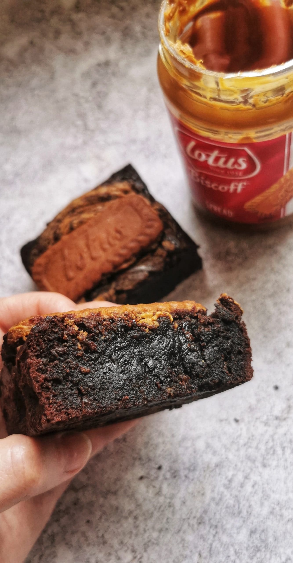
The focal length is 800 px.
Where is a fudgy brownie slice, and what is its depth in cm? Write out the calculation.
Position in the image: (112, 246)
Opposite edges: (22, 256), (189, 239)
Size in pixels = sqrt((189 - 22)**2 + (256 - 239)**2) = 168 px
Real size ~ 7.0 cm
Distance from the camera = focal length * real size / size in pixels = 800 * 7.0 / 168 = 33.3 cm
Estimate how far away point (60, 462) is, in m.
0.277
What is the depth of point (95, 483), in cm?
33.1
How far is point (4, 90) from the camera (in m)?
0.398
